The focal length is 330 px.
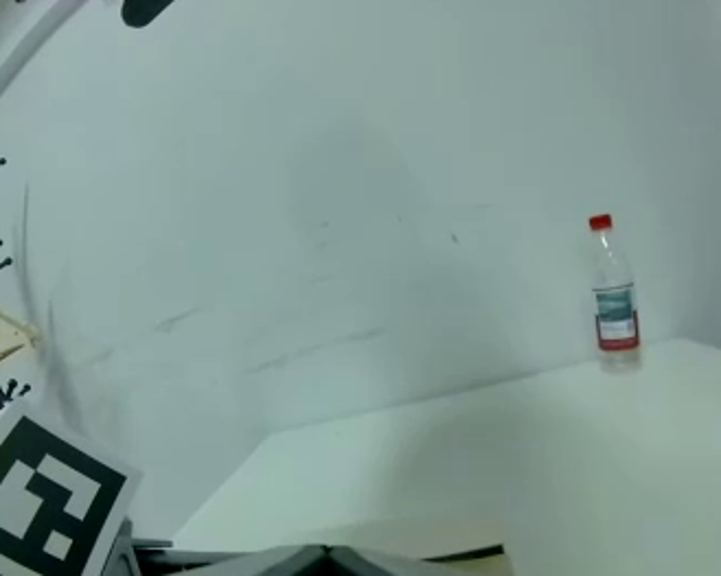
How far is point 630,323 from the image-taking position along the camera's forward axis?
407 mm

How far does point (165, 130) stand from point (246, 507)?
2.554ft

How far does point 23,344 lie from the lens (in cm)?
52.1

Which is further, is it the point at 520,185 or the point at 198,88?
the point at 198,88

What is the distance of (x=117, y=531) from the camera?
83 mm

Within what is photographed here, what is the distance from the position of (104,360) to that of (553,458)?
3.183ft

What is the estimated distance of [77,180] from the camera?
726mm

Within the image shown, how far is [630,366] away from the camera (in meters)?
0.41

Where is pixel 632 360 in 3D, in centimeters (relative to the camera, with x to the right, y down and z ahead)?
(39.9, 8.3, 40.8)

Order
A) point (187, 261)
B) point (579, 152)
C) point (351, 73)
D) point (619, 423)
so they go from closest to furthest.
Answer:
point (619, 423) → point (579, 152) → point (351, 73) → point (187, 261)

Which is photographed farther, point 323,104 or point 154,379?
point 154,379

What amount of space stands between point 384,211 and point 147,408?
0.70m

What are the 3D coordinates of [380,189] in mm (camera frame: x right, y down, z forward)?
(35, -173, 591)

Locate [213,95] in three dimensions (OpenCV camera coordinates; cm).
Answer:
(-29.6, -42.3, 65.0)

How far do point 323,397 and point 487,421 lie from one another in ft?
1.02

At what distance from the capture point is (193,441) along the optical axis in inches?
25.70

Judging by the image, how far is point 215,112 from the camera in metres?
0.65

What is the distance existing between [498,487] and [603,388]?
9.80 inches

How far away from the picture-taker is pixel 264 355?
24.54 inches

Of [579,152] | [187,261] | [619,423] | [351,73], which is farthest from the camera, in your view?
[187,261]

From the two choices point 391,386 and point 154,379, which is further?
point 154,379

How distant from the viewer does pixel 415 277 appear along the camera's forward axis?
57.7 centimetres

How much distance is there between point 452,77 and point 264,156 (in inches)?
14.58
